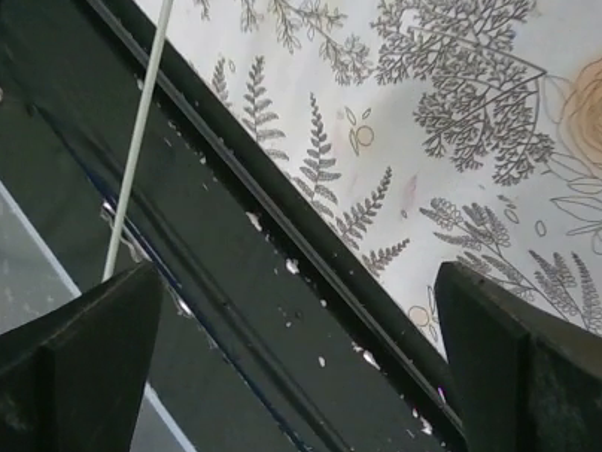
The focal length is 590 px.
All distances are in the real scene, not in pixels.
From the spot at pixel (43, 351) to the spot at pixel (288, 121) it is 167 mm.
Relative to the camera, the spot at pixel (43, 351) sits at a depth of 89 mm.
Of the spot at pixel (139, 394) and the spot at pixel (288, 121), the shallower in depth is the spot at pixel (139, 394).
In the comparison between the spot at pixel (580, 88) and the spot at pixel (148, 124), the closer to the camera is the spot at pixel (580, 88).
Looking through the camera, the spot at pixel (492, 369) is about 108 mm away.
